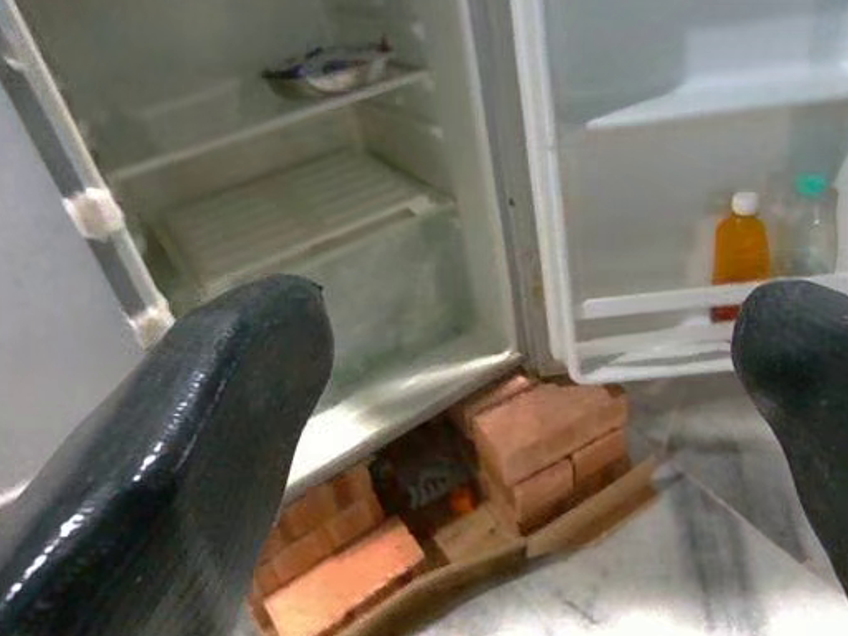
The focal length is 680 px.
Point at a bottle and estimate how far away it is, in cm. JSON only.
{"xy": [814, 234], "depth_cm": 79.0}
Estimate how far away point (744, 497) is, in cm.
99.4
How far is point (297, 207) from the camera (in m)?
0.898
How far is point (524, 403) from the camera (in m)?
0.955
